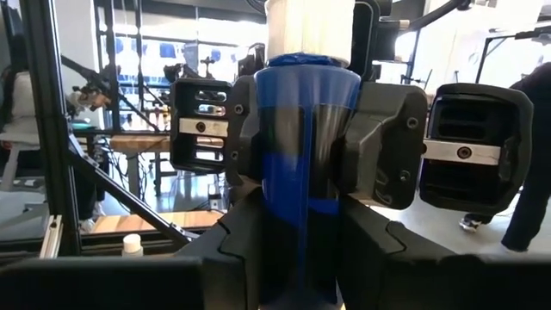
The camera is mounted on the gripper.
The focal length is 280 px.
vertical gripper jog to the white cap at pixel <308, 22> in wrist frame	62 millimeters up.
